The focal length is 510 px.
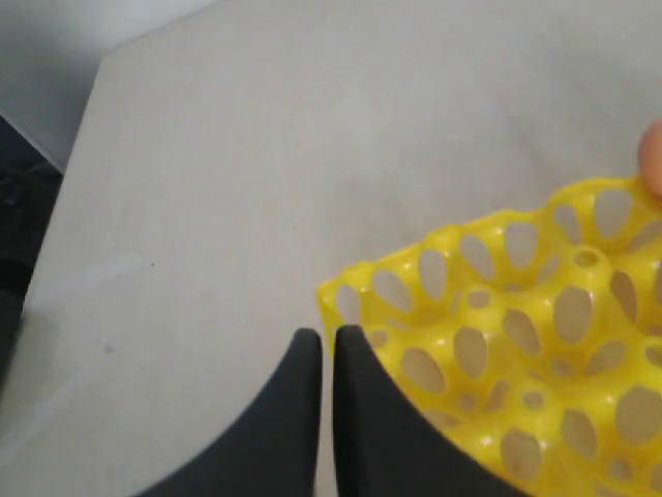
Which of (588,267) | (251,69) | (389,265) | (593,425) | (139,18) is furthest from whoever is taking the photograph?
(139,18)

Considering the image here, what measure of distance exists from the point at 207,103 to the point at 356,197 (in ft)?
0.800

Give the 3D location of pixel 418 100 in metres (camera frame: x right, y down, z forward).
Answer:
(0.073, -0.104, 0.420)

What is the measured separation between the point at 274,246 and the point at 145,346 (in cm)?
11.0

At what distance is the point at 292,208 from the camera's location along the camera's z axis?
387 millimetres

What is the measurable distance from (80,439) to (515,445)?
0.845 feet

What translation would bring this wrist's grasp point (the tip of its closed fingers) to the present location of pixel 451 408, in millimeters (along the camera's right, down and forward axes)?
(55, 49, 108)

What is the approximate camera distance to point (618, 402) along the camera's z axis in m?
0.193

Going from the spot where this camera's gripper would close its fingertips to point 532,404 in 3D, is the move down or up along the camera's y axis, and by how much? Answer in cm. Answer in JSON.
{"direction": "down", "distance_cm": 3.8}

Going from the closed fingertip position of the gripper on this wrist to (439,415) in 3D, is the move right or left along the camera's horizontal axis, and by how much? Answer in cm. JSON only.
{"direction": "right", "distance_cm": 4.9}

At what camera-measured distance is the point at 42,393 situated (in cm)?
35.0

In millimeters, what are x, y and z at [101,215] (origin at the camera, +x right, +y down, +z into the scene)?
(-206, -10, 464)

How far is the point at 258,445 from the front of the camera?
0.236 feet

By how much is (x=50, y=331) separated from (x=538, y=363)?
342 mm

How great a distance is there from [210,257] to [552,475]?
0.267 meters

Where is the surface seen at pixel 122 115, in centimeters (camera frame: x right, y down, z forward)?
(-23.3, -12.6, 57.9)

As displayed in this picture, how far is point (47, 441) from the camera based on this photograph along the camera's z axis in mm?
323

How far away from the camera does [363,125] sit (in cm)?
42.3

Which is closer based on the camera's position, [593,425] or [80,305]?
[593,425]

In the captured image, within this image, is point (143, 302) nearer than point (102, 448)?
No

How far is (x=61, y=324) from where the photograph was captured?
388 mm

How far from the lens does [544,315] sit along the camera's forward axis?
0.228 meters

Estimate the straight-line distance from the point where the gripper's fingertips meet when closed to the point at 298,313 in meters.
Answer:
0.205

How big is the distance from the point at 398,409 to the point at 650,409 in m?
0.155

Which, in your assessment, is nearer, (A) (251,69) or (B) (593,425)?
(B) (593,425)

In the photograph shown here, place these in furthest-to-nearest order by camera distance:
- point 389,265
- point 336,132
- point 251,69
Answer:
point 251,69 → point 336,132 → point 389,265

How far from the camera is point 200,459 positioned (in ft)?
0.225
